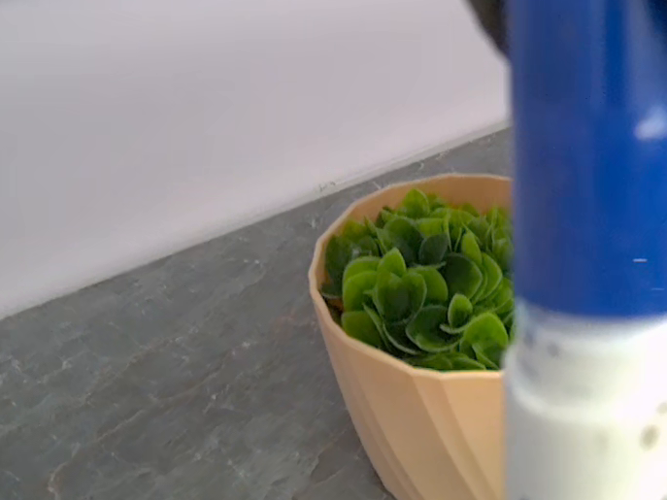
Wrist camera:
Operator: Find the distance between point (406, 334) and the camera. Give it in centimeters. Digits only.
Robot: 27.4
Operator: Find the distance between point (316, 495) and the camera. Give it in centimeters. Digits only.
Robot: 35.7
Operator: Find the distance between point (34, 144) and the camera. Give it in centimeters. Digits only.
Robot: 48.9
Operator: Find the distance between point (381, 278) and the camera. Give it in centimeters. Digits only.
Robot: 28.3
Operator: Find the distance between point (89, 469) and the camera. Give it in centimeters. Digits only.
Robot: 39.7
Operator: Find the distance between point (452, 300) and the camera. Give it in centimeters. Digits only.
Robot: 27.3
